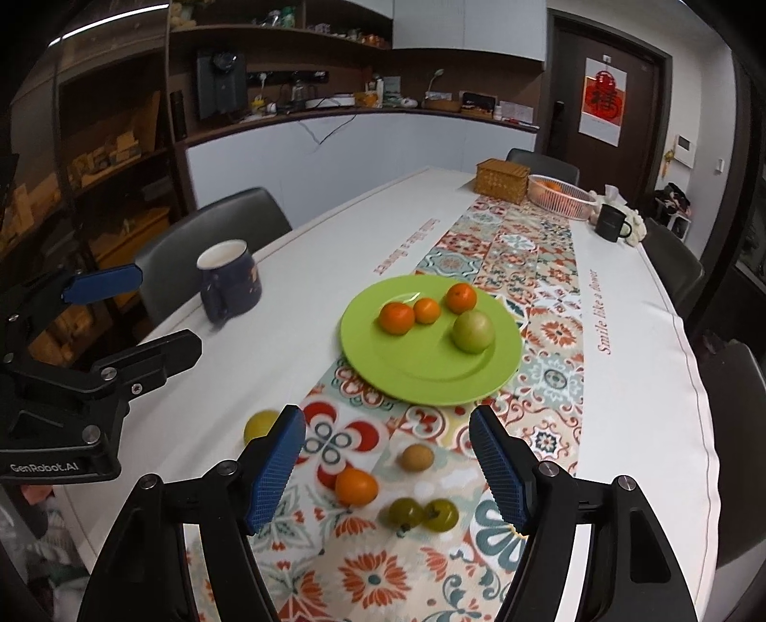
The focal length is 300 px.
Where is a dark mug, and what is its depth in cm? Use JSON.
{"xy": [230, 290], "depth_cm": 35.8}
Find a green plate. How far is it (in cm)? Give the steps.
Position in the image: (419, 366)
Edges: (344, 312), (516, 369)
Size in pixels = sqrt((516 - 344)^2 + (369 - 312)^2) = 181 px
True size: about 21.5 cm
Distance = focal length * true size / size in pixels = 300 * 21.5 / 181 = 35.6 cm
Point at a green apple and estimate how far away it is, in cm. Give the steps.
Position in the image: (472, 329)
Edges: (458, 347), (488, 316)
Size in pixels = sqrt((488 - 458)^2 + (347 - 316)^2) = 43 px
True size: about 4.9 cm
Distance = focal length * true size / size in pixels = 300 * 4.9 / 43 = 34.2 cm
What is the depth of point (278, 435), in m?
0.09
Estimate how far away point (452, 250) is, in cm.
53.7
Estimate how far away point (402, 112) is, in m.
1.59
